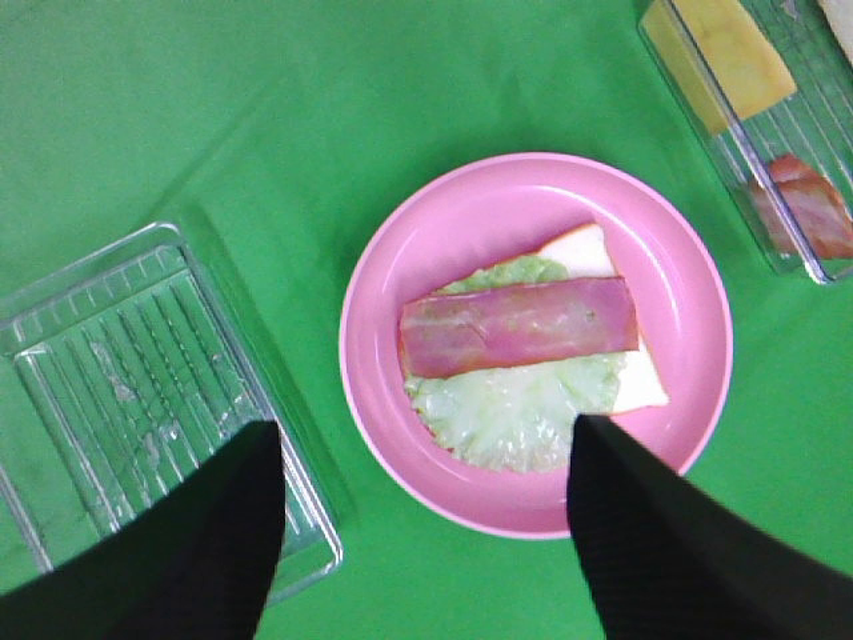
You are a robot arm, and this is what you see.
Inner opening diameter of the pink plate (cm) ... 19.5
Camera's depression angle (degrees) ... 88
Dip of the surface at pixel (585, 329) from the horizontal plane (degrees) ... 2
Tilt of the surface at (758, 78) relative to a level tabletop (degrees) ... 86
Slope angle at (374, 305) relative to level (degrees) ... 40
